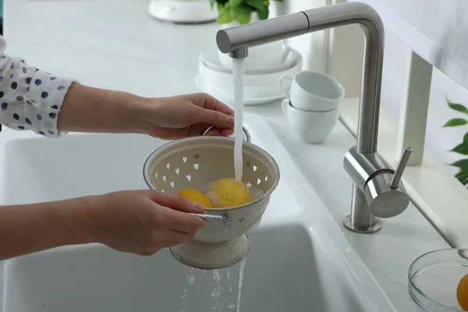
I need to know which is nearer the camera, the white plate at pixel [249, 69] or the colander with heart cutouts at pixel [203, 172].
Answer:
The colander with heart cutouts
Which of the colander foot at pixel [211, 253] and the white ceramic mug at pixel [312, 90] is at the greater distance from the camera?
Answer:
The white ceramic mug
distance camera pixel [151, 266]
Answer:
162.1 cm
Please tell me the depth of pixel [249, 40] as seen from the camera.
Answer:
139.3 cm
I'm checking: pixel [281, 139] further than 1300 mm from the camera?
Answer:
Yes
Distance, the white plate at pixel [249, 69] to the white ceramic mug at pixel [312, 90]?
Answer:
17.1 cm
